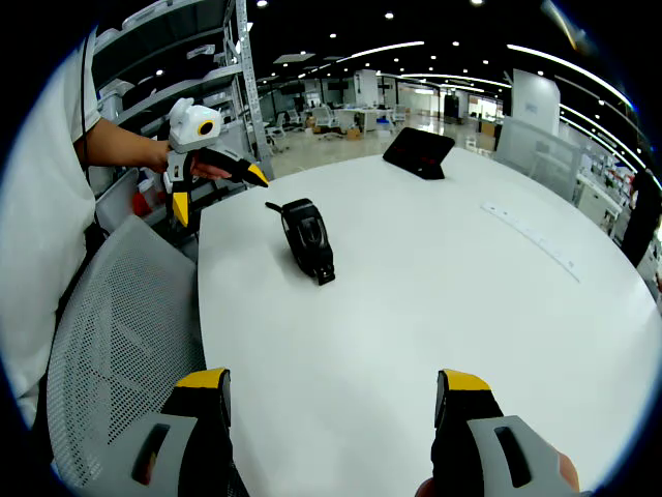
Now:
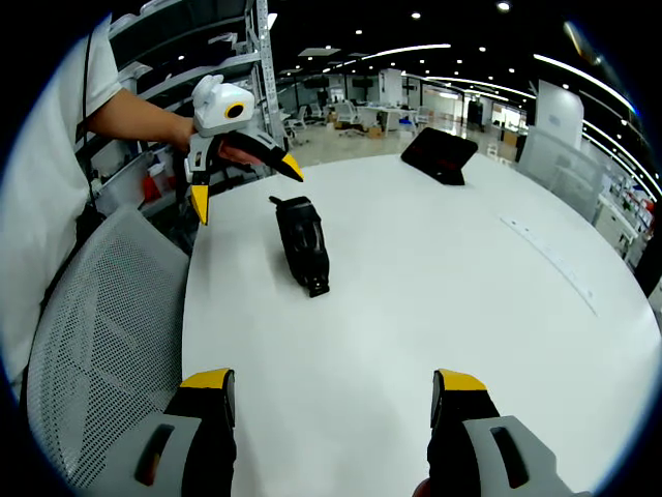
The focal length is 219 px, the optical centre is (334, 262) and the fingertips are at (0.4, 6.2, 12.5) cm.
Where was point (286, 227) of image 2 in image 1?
[292, 225]
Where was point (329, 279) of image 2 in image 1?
[334, 269]
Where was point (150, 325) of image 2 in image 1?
[165, 330]
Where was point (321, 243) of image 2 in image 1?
[325, 238]
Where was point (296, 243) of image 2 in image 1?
[304, 239]
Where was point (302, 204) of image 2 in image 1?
[305, 205]
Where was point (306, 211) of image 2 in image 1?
[310, 210]
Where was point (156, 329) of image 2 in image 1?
[172, 334]
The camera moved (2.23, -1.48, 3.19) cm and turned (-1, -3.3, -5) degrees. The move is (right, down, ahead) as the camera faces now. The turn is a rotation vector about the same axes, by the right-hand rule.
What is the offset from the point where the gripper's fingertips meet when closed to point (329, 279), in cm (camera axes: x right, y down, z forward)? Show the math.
In image 1: (334, 269)
Lens distortion: small
Without the rotation = (334, 269) rotated by (1, 3.3, 5) degrees = (346, 266)
Disparity in x = 346 - 329 = 17 px
Pixels from centre = 346 - 334 = 12 px
Depth = (focal length * move right - pixels from centre * move ahead) / disparity = (219 * 2.23 - 12 * 3.19) / 17 = (488.37 - 38.28) / 17 = 450.09 / 17 = 26.5 cm
Right of the camera = (x - centre x) * depth / focal length = (329 - 334) * 26.5 / 219 = -0.6 cm
Down from the camera = (y - centre y) * depth / focal length = (279 - 262) * 26.5 / 219 = 2.1 cm
From the fingertips = (right, down, depth) - fingertips = (-0.6, 2.1, 26.5) - (0.4, 6.2, 12.5) = (-1.0, -4.1, 14.0) cm
Between the fingers? no
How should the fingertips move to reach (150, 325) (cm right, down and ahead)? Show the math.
In image 1: (165, 330)
Lens distortion: too large to triangulate
Depth ≈ 19.9 cm
Right of the camera ≈ -23.6 cm
Down from the camera ≈ 8.1 cm
From the fingertips = (right, down, depth) - fingertips = (-23.6, 8.1, 19.9) - (0.4, 6.2, 12.5) = (-24.0, 1.9, 7.4) cm
Between the fingers? no
